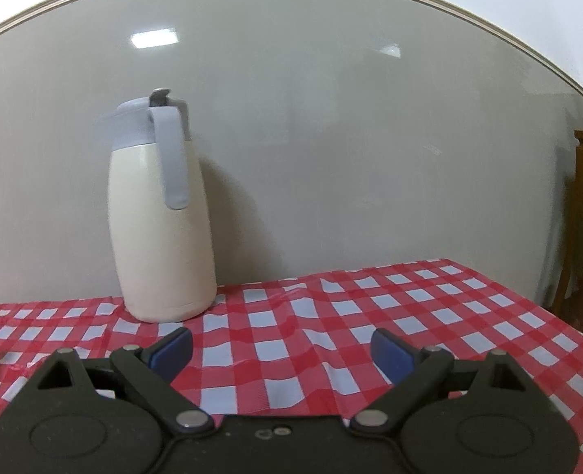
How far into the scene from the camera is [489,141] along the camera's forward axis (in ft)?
1.75

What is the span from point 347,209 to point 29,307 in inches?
21.79

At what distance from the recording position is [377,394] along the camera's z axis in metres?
0.22

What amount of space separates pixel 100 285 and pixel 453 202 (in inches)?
26.10

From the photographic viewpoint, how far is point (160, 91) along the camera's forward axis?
270 mm

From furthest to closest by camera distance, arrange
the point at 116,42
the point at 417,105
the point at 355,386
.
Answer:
the point at 417,105 → the point at 116,42 → the point at 355,386

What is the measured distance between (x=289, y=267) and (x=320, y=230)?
0.08 metres

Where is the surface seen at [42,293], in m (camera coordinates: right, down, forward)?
(-0.446, 0.092, 0.403)

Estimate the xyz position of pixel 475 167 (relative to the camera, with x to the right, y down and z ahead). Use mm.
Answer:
(381, -151, 536)

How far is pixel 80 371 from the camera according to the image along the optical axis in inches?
2.49

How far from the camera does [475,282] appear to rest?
0.41 metres

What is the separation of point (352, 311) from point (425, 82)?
432 millimetres

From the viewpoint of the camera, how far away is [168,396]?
0.06 metres

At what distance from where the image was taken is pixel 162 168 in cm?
25.3

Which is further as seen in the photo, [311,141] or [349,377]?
[311,141]

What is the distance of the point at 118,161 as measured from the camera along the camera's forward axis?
11.40 inches

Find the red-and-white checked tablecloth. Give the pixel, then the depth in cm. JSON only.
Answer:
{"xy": [331, 309], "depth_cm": 36.1}

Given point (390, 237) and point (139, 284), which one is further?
point (390, 237)
